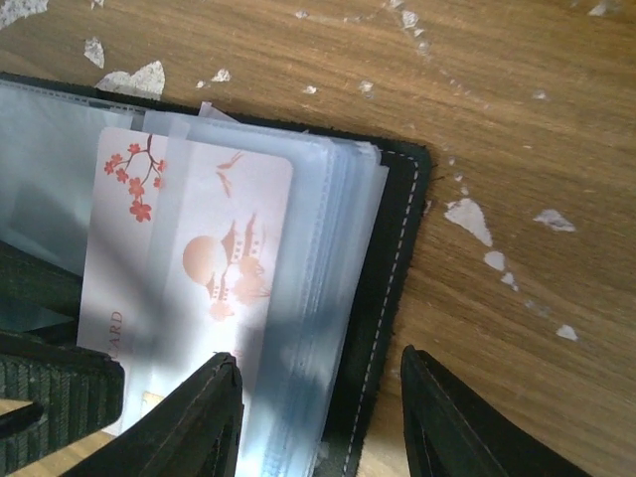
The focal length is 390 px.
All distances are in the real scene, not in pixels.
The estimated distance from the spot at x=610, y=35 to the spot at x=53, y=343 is 16.3 centimeters.
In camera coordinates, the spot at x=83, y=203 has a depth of 12.0 centimeters.
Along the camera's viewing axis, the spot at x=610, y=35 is 8.7 centimeters out.
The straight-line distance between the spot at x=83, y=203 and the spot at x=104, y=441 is 8.0 centimeters.
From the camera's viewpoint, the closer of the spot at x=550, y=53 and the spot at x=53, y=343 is the spot at x=550, y=53.
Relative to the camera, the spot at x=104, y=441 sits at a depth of 13.0 centimeters.
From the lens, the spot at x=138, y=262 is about 10.2 centimeters away.
